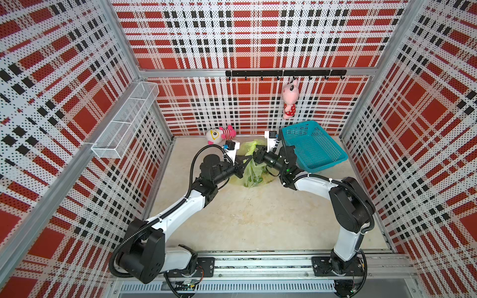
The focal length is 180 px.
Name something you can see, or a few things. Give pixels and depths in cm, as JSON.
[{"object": "black hook rail", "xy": [325, 73], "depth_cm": 89.4}, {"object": "pink hanging plush toy", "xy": [289, 92], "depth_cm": 92.1}, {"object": "pink striped plush toy", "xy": [228, 134], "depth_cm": 116.6}, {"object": "white wire mesh shelf", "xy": [113, 143], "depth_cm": 69.5}]
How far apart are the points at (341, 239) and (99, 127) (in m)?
0.95
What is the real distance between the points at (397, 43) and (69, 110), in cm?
129.4
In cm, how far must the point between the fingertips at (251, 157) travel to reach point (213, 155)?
19.0
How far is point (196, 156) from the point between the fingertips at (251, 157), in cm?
22.3
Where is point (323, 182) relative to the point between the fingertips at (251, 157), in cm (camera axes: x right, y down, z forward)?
22.5, 7.7, -19.0
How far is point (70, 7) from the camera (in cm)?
58.7
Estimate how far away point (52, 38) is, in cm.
53.0
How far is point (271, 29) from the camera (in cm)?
78.6
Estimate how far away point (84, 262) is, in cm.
62.3
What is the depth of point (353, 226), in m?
0.49
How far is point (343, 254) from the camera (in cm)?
62.0
